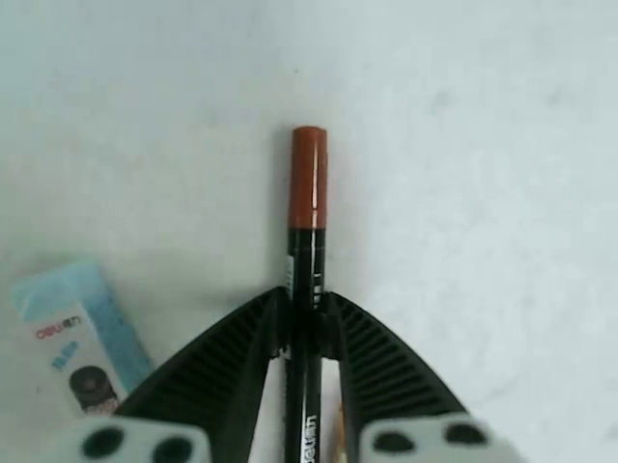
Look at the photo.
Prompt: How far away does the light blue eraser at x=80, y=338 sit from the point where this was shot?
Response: Roughly 4.6 inches from the viewpoint.

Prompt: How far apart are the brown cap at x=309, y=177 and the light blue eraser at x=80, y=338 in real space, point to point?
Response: My estimate is 3.0 inches.

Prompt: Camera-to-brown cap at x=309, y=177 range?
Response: I'd say 4.9 inches.

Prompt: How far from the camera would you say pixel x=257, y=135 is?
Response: Maybe 4.8 inches.

